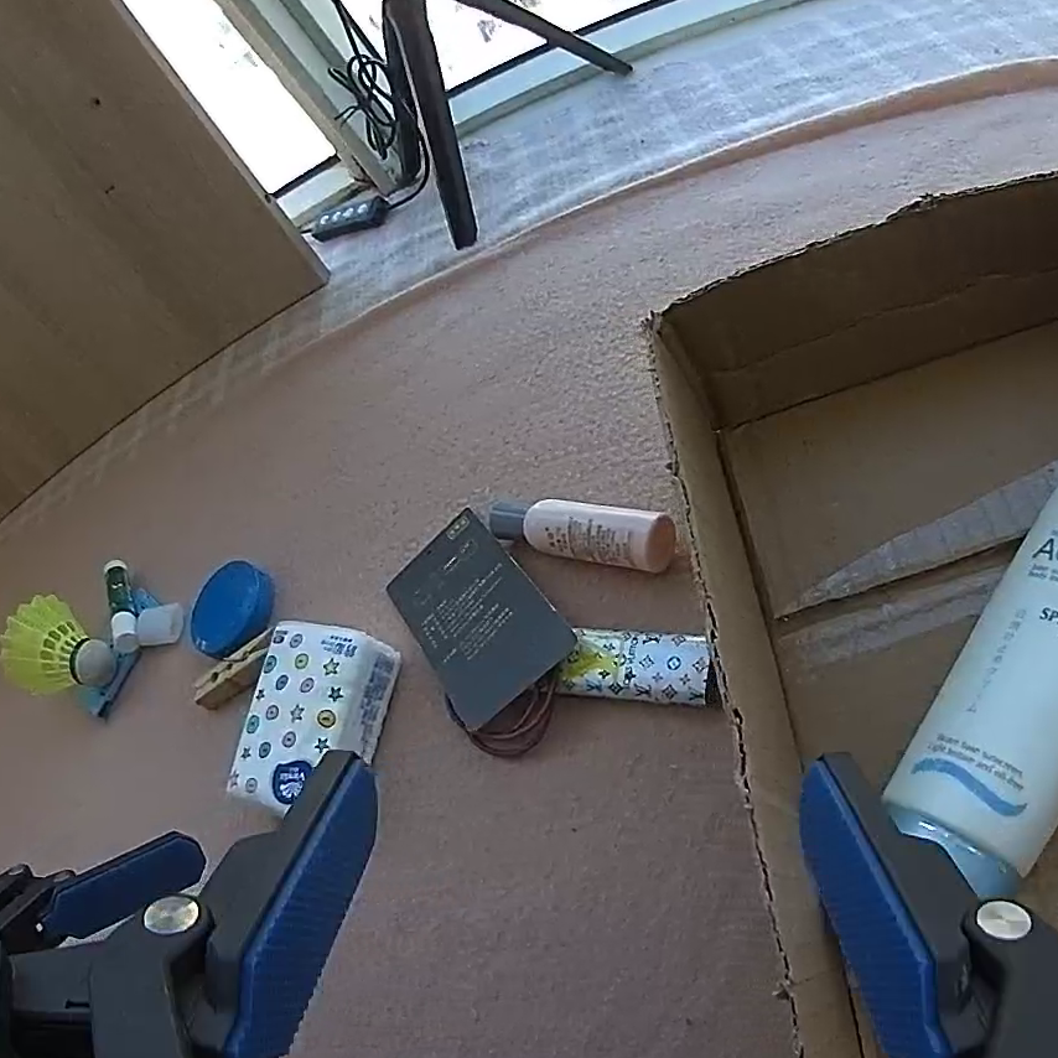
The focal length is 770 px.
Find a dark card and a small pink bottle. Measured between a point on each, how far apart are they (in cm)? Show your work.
Dark card: pixel (476, 629), depth ≈ 27.5 cm
Small pink bottle: pixel (594, 533), depth ≈ 26.0 cm
Gap in the image plane ≈ 5.4 cm
Depth gap = 27.5 − 26.0 = 1.5 cm
Total distance = √(gap in the image plane² + depth gap²) = √(5.4² + 1.5²) = 5.6 cm
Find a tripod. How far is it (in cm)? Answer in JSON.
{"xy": [420, 66], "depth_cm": 35.9}
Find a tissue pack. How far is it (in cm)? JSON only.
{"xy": [315, 716], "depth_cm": 26.3}
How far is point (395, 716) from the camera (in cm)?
28.3
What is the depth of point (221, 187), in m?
0.407
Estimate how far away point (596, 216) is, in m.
0.378
